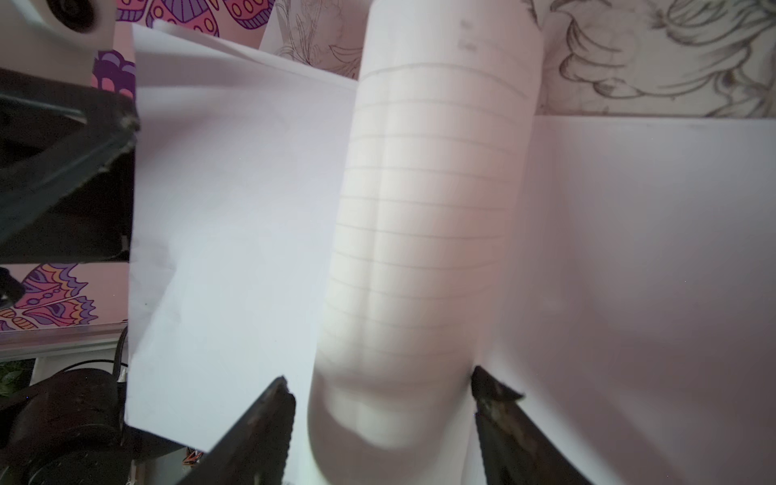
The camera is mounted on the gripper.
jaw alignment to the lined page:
1 inch to the right, then 4 inches up
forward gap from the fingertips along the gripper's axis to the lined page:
1 inch
